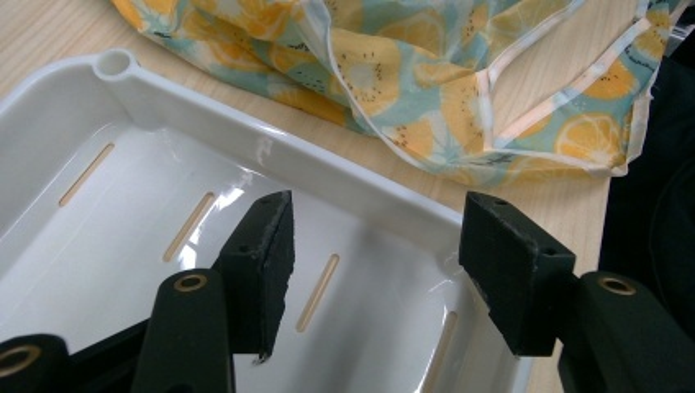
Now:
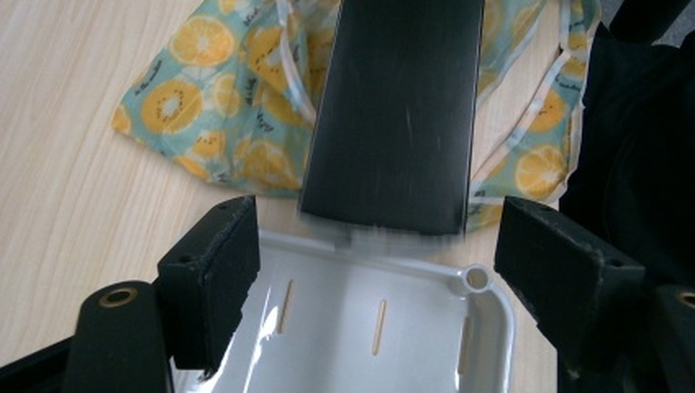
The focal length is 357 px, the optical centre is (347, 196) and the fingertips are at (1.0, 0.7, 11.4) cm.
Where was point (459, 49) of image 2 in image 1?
out of view
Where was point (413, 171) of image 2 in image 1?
out of view
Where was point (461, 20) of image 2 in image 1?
out of view
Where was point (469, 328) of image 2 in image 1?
[453, 328]
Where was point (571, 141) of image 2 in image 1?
[631, 129]
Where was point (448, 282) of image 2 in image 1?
[438, 254]
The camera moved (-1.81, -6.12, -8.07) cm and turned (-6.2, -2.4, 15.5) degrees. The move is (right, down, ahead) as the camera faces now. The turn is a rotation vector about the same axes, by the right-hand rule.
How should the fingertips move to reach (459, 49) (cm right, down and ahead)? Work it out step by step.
Match in image 1: out of view, so can't triangulate
Depth by eye ≈ 14.6 cm
Right of the camera = (x - centre x) * depth / focal length = (459 - 347) * 14.6 / 357 = 4.6 cm
Down from the camera = (y - centre y) * depth / focal length = (49 - 196) * 14.6 / 357 = -6.0 cm
Offset = (right, down, depth) - fingertips = (4.6, -6.0, 14.6) - (1.0, 0.7, 11.4) = (3.6, -6.7, 3.2) cm
Between the fingers? no
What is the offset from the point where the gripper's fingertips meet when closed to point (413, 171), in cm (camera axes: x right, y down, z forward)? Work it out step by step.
Match in image 1: out of view, so can't triangulate
Depth by eye ≈ 13.7 cm
Right of the camera = (x - centre x) * depth / focal length = (413 - 347) * 13.7 / 357 = 2.5 cm
Down from the camera = (y - centre y) * depth / focal length = (171 - 196) * 13.7 / 357 = -1.0 cm
Offset = (right, down, depth) - fingertips = (2.5, -1.0, 13.7) - (1.0, 0.7, 11.4) = (1.5, -1.7, 2.3) cm
Between the fingers? no
